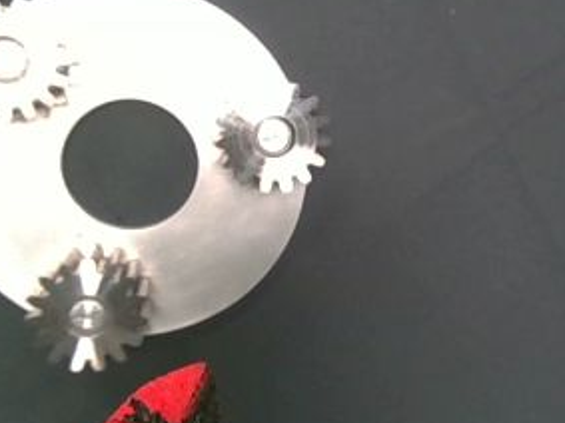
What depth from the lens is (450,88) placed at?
0.327 meters

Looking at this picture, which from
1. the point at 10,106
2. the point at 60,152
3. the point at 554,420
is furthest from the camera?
the point at 554,420

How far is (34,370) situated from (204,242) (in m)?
0.084

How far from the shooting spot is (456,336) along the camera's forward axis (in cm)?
34.8

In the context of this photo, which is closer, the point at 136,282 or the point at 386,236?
the point at 136,282

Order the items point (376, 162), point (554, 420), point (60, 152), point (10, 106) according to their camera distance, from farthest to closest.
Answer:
point (554, 420) → point (376, 162) → point (60, 152) → point (10, 106)

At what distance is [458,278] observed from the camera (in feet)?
1.126

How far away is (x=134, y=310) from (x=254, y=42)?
113mm

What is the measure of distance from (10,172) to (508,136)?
20.4cm

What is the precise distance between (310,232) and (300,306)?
0.033 meters

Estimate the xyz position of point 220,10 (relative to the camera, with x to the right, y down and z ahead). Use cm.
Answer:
(-2.4, -7.9, 30.5)

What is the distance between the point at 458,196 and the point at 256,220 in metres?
0.091

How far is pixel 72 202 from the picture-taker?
30.9 centimetres

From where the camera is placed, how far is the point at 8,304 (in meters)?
0.320

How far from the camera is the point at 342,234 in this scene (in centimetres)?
33.2

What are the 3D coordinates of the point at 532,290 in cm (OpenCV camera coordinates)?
(11.6, 3.7, 34.7)

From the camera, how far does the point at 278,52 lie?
31.5 cm

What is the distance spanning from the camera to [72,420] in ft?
1.086

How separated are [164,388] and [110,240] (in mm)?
227

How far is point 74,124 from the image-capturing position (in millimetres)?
305

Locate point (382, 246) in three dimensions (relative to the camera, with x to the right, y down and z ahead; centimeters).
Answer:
(4.4, 1.5, 33.6)

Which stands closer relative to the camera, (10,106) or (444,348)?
(10,106)

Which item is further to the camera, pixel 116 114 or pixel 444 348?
pixel 444 348
